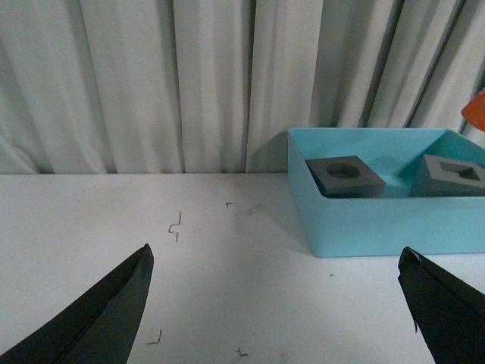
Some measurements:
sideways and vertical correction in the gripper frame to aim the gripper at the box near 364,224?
Right 5.8 inches, then down 6.4 inches
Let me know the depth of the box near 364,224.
15.0 inches
